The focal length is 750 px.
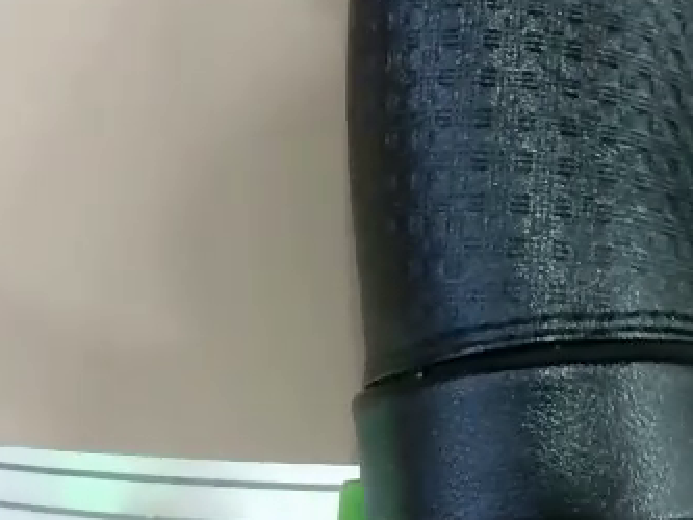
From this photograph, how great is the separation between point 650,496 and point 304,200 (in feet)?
0.344

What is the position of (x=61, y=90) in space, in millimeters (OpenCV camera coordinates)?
(-64, -39, 159)

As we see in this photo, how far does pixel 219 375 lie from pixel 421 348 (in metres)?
0.100

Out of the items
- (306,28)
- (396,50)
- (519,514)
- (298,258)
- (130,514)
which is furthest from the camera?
(130,514)

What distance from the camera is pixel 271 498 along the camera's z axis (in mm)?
389

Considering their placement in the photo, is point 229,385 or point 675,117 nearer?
point 675,117

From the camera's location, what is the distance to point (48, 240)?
17.5cm

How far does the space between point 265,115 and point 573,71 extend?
0.256 ft

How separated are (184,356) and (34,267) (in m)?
0.044

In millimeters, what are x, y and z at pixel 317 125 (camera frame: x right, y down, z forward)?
(-6, -29, 163)

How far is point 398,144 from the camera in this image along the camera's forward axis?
0.112 metres

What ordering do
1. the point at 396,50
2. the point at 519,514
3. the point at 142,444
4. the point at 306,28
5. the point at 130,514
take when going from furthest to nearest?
the point at 130,514 → the point at 142,444 → the point at 306,28 → the point at 396,50 → the point at 519,514

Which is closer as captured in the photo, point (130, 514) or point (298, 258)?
point (298, 258)

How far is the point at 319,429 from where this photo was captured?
0.198 metres

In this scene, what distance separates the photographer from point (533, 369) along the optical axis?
0.308 ft

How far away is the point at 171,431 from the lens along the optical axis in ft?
0.650

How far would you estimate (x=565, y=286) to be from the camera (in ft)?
0.321

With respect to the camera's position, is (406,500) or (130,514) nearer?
(406,500)

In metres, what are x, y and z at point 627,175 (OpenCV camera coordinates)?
(0.039, -0.012, 0.100)

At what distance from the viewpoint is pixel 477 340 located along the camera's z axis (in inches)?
3.89

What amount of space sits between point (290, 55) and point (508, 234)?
0.076 metres

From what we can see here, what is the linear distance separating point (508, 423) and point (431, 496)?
14 millimetres

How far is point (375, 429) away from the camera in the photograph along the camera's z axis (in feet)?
0.338
